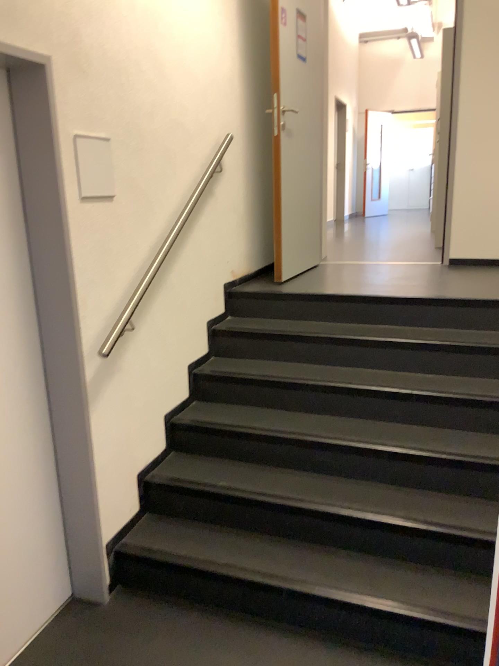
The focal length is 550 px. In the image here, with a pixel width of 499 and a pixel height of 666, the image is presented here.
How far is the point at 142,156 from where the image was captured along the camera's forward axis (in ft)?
7.77

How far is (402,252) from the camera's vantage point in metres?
4.30

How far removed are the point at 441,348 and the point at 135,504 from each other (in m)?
1.66

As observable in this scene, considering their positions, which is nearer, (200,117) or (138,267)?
(138,267)

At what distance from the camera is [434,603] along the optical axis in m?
1.95

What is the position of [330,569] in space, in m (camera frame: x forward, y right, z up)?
(2.11, 0.31, -0.93)

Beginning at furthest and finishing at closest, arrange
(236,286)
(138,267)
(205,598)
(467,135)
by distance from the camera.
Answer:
(467,135) > (236,286) > (138,267) > (205,598)

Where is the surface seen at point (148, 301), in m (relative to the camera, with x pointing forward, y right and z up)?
(2.47, -0.45, 0.11)

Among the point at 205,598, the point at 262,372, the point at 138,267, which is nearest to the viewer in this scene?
the point at 205,598

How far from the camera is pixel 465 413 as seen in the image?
8.12ft

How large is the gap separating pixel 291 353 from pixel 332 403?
0.39 m

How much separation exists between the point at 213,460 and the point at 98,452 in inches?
24.0

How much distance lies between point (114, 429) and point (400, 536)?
1219 millimetres

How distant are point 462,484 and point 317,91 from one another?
8.36 feet

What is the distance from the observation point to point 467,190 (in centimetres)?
383

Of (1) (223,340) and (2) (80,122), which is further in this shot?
(1) (223,340)

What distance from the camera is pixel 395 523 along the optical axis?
2.13 metres

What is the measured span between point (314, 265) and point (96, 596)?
2.38 m

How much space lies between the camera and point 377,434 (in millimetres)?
2453

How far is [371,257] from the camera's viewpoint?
417 centimetres

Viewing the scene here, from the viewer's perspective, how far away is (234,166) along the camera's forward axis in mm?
3410

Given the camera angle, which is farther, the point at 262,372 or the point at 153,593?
the point at 262,372

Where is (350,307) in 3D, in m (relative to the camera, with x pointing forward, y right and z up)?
(3.13, 0.58, 0.11)
